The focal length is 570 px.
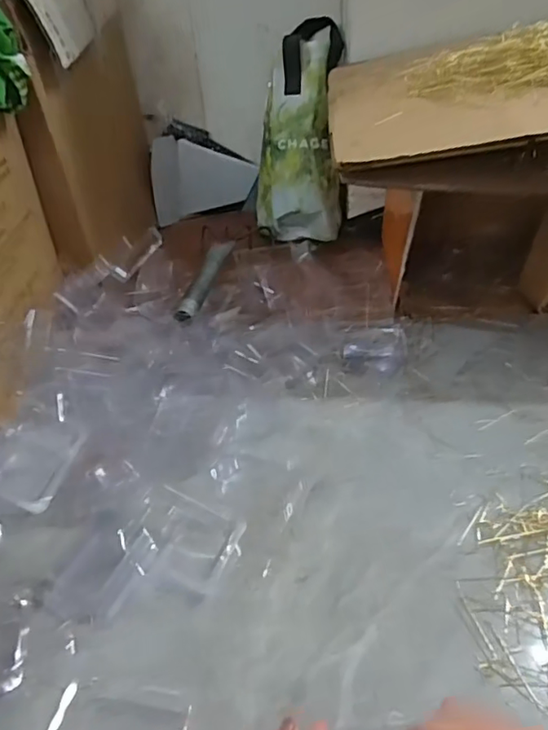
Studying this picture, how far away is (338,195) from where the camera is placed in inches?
35.18

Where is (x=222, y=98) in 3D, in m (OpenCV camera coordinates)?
(-0.089, -0.460, 0.976)

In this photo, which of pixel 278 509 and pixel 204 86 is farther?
pixel 204 86

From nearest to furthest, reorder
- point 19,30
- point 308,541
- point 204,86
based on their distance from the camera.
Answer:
1. point 308,541
2. point 19,30
3. point 204,86

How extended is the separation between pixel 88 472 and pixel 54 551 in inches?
2.82

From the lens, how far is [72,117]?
2.331 feet

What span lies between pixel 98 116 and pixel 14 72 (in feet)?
0.670

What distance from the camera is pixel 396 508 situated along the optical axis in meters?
0.491

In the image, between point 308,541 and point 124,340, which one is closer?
point 308,541

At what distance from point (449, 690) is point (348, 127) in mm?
517

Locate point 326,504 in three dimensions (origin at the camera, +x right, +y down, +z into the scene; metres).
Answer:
(0.046, 0.122, 0.495)

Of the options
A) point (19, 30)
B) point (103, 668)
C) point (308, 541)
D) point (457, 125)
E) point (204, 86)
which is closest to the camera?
point (103, 668)

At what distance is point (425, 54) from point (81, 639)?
717 mm

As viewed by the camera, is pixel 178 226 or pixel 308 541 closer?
pixel 308 541

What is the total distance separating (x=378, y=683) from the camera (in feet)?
1.233

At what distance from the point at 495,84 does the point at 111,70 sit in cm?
53.8

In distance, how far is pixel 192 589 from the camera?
0.437 m

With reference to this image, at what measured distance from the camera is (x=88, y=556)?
463 mm

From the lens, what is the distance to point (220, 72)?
3.136 ft

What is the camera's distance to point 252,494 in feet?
1.642

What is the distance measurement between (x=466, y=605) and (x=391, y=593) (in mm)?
54

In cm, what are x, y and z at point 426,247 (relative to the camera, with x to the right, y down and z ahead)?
(25.6, -19.8, 95.0)

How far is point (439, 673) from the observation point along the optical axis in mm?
377
